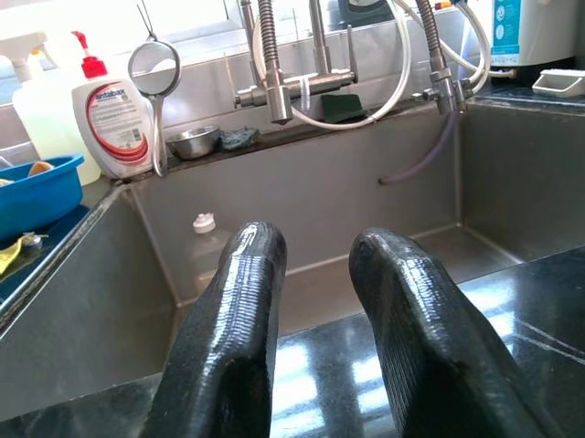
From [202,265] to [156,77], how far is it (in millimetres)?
280

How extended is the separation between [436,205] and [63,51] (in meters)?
0.61

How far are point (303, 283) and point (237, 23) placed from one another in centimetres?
45.3

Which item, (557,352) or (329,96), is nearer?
(557,352)

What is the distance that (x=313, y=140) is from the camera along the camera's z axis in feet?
1.80

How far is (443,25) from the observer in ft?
1.91

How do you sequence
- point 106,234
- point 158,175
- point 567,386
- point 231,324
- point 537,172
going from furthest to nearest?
point 158,175
point 537,172
point 106,234
point 567,386
point 231,324

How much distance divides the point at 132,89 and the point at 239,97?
5.73 inches

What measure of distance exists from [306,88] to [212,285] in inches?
18.58

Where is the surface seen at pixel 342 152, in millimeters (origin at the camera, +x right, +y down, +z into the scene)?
(69, -101, 568)

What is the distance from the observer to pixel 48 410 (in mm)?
148

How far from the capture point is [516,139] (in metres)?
0.47

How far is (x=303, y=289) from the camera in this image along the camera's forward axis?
587mm

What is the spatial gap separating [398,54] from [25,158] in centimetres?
59.2

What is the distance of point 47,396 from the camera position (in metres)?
0.23

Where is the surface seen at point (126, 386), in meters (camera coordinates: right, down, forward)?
(-0.072, 0.071, 0.152)

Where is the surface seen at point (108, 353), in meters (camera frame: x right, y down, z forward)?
(-0.175, 0.125, 0.332)

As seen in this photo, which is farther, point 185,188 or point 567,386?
point 185,188

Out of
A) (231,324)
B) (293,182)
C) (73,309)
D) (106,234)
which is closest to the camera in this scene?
(231,324)

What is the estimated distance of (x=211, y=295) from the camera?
0.217ft

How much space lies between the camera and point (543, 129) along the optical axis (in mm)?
433

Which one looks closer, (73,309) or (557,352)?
(557,352)

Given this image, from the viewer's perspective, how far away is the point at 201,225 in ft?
1.59
